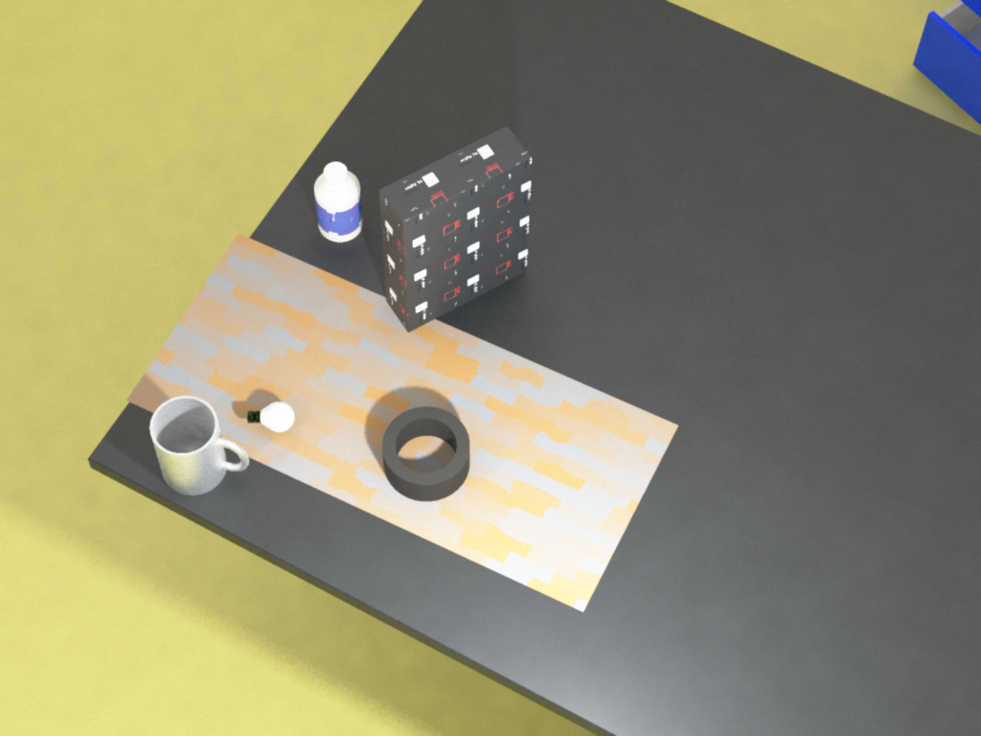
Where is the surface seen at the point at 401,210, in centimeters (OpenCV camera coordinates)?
(-10.6, -18.9, 243.1)

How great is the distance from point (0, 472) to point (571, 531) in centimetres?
126.8

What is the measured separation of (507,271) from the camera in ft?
8.756

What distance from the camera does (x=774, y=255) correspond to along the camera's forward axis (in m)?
2.716

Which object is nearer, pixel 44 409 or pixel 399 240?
pixel 399 240

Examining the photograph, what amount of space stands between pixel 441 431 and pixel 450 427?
0.032 metres

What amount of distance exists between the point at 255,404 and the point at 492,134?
0.463 m

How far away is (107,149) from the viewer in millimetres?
3712

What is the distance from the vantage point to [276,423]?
8.361 feet

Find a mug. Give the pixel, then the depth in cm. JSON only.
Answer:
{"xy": [192, 446], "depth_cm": 256.3}

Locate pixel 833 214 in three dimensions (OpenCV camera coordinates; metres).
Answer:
(0.465, -0.208, 2.749)

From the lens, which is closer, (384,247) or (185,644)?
(384,247)

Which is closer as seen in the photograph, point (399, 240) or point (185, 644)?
point (399, 240)

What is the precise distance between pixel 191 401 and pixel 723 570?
684 millimetres

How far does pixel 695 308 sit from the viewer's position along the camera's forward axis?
2.674 meters

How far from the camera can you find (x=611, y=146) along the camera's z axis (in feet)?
9.187

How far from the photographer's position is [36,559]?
3313mm

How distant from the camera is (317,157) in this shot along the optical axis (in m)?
2.786
